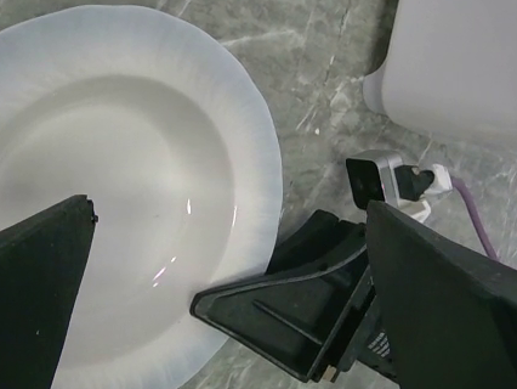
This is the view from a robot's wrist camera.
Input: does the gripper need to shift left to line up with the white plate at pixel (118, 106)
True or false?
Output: true
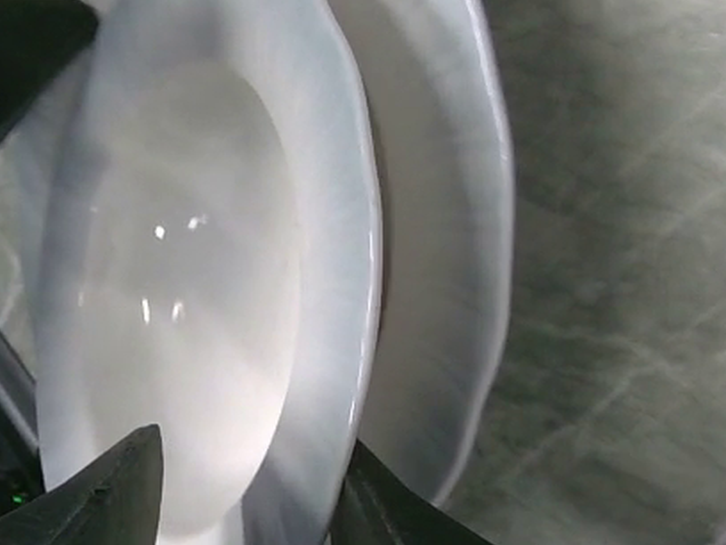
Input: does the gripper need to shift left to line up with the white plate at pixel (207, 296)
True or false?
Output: true
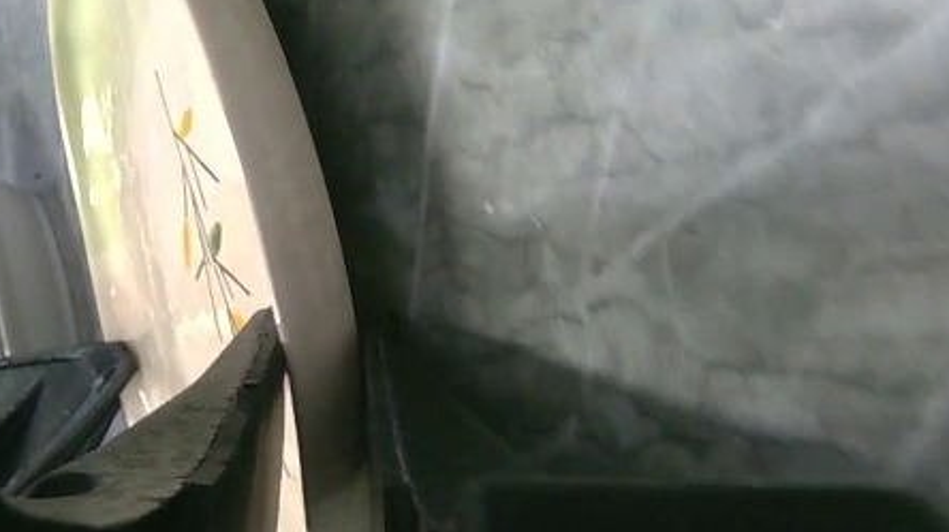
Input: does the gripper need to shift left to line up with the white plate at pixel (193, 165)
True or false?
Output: true
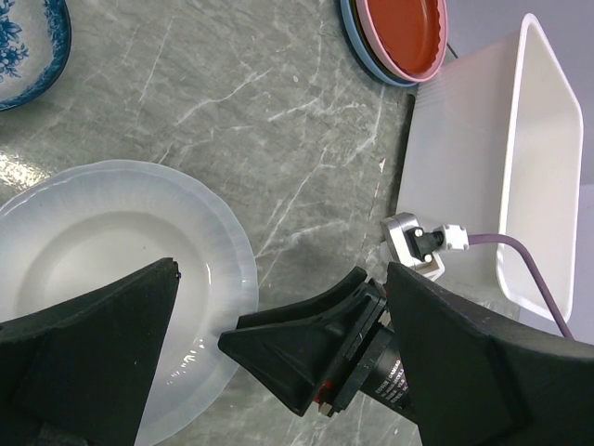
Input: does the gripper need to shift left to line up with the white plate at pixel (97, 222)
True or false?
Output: true
